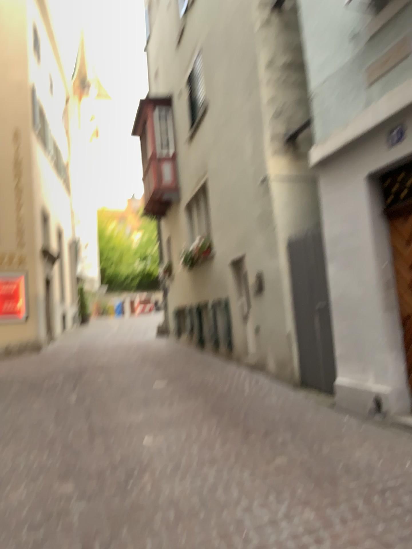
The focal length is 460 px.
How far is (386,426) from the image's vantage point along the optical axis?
4.29 meters

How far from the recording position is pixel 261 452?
12.8 feet

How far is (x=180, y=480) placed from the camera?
3.49 m

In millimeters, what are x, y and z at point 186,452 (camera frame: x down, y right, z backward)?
(1573, -176, -4055)

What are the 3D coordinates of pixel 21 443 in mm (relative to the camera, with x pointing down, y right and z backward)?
(1661, -1799, -4496)

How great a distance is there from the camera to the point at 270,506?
117 inches

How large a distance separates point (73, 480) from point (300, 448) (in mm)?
1866

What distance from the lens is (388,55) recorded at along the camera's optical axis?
4219mm

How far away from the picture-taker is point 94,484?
11.6 ft

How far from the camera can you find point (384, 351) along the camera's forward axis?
4445 millimetres

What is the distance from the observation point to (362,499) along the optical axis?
2.94m

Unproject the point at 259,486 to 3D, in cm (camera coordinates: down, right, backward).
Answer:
(150, 37, -325)

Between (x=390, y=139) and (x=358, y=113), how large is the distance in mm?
485

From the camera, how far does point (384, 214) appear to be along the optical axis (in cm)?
455
